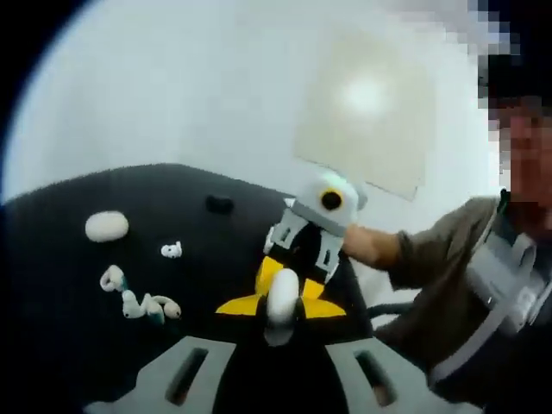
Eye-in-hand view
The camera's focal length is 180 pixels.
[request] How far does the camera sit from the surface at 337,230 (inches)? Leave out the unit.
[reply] 8.8
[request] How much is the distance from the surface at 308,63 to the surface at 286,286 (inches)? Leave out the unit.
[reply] 33.7
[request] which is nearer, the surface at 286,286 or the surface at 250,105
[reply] surface at 286,286
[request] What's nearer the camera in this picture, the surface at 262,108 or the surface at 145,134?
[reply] surface at 145,134
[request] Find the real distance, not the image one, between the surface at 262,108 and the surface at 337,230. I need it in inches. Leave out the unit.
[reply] 26.2
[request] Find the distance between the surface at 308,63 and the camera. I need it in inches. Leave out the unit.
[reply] 23.3
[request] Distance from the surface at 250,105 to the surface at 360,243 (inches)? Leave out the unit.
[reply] 27.0
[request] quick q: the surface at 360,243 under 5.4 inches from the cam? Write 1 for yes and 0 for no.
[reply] 0
